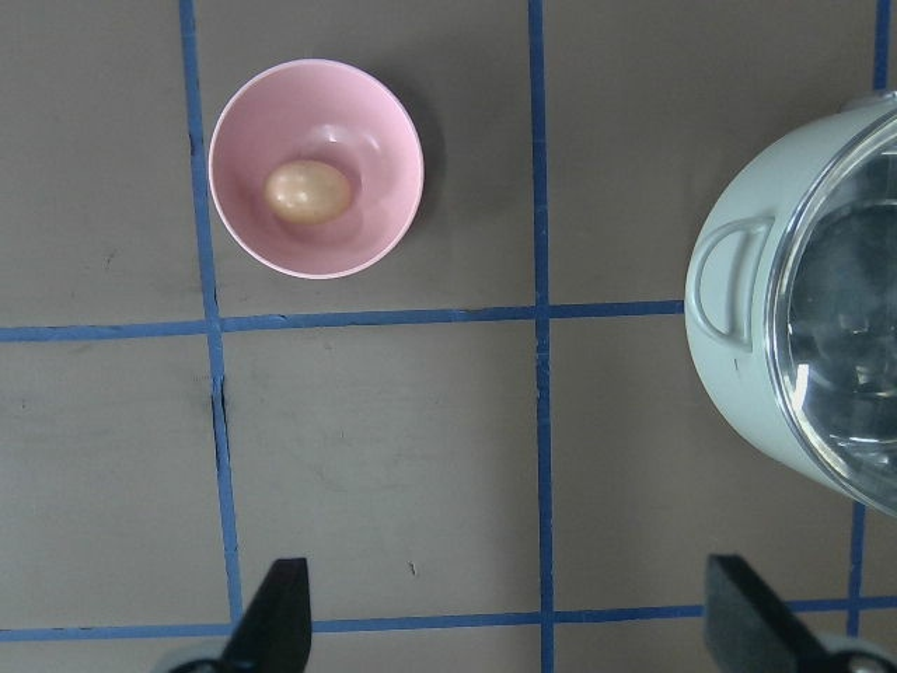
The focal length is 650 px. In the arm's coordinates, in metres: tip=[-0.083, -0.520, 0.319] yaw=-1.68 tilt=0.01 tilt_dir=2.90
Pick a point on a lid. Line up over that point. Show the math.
Lid: pixel (833, 288)
Spot straight below the gripper: (470, 364)
Offset right in the image: about 0.239 m
Offset up in the image: about 0.056 m
Image right, in the arm's axes = (cos(yaw), sin(yaw)) = (cos(-1.68), sin(-1.68)) = (-0.109, -0.994)
Image up, in the arm's axes = (-sin(yaw), cos(yaw)) = (0.994, -0.109)
Move = offset right * image right + offset up * image up = 0.239 * (-0.109, -0.994) + 0.056 * (0.994, -0.109) = (0.030, -0.244) m
Goal = tip + move = (-0.083, -0.520) + (0.030, -0.244) = (-0.053, -0.764) m
Length of the move = sqrt(0.030^2 + (-0.244)^2) = 0.246 m
Lined up to begin with (within 0.02 m)? 0.246 >= 0.02, so no
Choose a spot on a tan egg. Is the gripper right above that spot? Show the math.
Tan egg: pixel (306, 192)
Spot straight below the gripper: (470, 364)
Offset right in the image: about -0.108 m
Offset up in the image: about 0.122 m
Image right, in the arm's axes = (cos(yaw), sin(yaw)) = (cos(-1.68), sin(-1.68)) = (-0.109, -0.994)
Image up, in the arm's axes = (-sin(yaw), cos(yaw)) = (0.994, -0.109)
Move = offset right * image right + offset up * image up = -0.108 * (-0.109, -0.994) + 0.122 * (0.994, -0.109) = (0.133, 0.094) m
Goal = tip + move = (-0.083, -0.520) + (0.133, 0.094) = (0.050, -0.426) m
Length of the move = sqrt(0.133^2 + 0.094^2) = 0.163 m
Lined up (within 0.02 m)? 0.163 >= 0.02, so no
